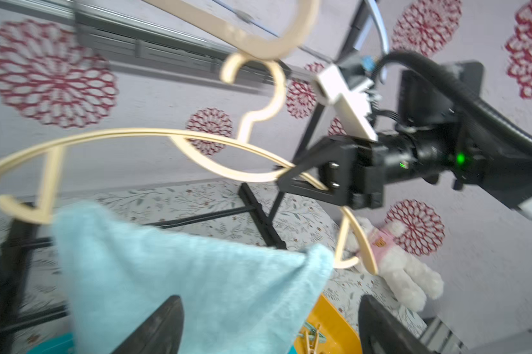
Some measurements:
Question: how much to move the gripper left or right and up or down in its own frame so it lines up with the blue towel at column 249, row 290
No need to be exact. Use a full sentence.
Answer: Aligning the claw with the blue towel at column 249, row 290 in the gripper's frame takes 3 centimeters left and 11 centimeters down.

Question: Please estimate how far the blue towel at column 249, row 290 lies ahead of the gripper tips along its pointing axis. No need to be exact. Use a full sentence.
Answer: Along the gripper's pointing direction, the blue towel at column 249, row 290 lies ahead of the fingertips by 10 centimeters.

